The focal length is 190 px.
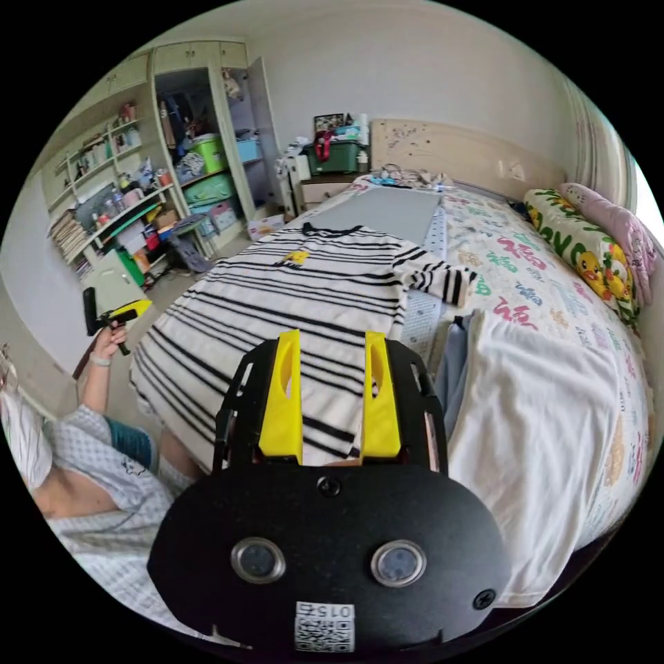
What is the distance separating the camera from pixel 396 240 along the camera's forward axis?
0.49 meters

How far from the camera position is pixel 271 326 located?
1.072ft

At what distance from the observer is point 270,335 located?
0.32 metres

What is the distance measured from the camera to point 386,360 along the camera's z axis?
0.303 feet

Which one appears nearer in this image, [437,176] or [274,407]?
[274,407]

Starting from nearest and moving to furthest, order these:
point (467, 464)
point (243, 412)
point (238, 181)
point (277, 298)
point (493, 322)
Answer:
point (243, 412), point (467, 464), point (493, 322), point (277, 298), point (238, 181)

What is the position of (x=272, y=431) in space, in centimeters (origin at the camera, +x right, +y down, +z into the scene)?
(-2.2, 3.5, 6.3)

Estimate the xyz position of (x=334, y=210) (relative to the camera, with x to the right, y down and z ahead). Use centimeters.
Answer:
(0.6, -53.9, 74.5)

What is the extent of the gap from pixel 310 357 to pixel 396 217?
656 mm

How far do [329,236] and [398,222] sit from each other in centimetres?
27.5

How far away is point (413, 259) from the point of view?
0.42 metres

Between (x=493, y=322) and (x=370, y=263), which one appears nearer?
(x=493, y=322)

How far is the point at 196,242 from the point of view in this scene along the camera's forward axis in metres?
1.44

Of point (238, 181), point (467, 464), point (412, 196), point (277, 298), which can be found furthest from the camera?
point (238, 181)

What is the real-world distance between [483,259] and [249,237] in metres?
2.06

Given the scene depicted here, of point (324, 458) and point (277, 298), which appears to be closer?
point (324, 458)

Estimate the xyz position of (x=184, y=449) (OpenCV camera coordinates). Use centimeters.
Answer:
(-21.6, 16.5, 20.5)

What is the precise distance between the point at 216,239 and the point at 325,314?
6.587 feet

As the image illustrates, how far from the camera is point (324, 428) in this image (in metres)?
0.22

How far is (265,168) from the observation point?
1.82 meters

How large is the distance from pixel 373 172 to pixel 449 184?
66.1 centimetres

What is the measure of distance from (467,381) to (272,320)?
30.8 cm

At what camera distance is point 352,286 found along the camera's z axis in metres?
0.38
